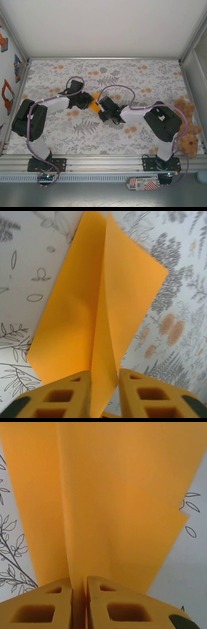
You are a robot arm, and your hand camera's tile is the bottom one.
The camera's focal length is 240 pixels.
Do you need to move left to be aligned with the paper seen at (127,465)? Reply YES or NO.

NO.

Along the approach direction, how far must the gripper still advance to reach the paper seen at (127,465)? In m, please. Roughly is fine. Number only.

0.04

